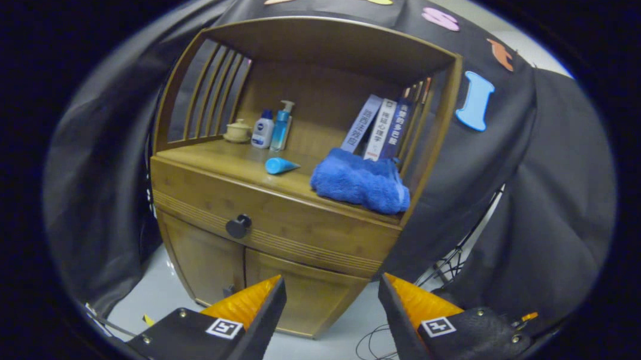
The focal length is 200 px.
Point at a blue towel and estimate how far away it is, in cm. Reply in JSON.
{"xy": [355, 180], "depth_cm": 31.0}
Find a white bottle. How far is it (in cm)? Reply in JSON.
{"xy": [265, 125], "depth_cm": 51.2}
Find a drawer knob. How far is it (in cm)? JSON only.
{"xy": [238, 225], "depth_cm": 30.0}
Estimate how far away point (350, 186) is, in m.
0.310
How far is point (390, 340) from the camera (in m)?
0.713
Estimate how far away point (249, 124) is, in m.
0.589
